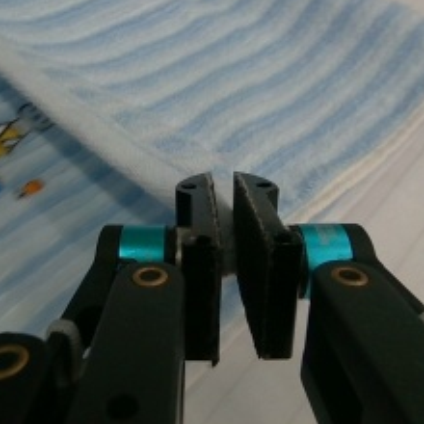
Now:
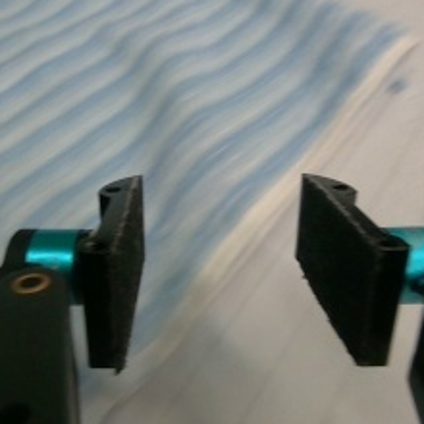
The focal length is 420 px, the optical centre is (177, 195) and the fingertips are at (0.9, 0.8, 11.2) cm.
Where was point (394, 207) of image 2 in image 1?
out of view
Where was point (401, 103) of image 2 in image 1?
out of view
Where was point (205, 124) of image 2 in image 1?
[254, 138]
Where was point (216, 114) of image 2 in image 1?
[266, 128]
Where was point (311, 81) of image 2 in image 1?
[367, 93]
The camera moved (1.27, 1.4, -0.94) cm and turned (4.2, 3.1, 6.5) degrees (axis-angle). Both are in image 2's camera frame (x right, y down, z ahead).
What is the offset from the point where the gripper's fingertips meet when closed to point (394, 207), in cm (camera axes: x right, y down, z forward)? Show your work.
Match in image 1: out of view, so can't triangulate
Depth by eye ≈ 17.8 cm
Right of the camera = (x − centre x) × depth ÷ focal length = (394 − 177) × 17.8 ÷ 420 = 9.2 cm
Down from the camera = (y − centre y) × depth ÷ focal length = (207 − 195) × 17.8 ÷ 420 = 0.5 cm
From the fingertips = (right, down, depth) − fingertips = (9.2, 0.5, 17.8) − (0.9, 0.8, 11.2) = (8.3, -0.3, 6.6) cm
Would the fingertips close on that exact spot? no
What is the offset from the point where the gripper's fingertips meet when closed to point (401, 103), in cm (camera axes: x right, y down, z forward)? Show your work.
Match in image 1: out of view, so can't triangulate
Depth by eye ≈ 22.2 cm
Right of the camera ≈ 12.0 cm
Down from the camera ≈ -4.9 cm
From the fingertips = (right, down, depth) − fingertips = (12.0, -4.9, 22.2) − (0.9, 0.8, 11.2) = (11.1, -5.7, 11.0) cm
Would the fingertips close on that exact spot? no
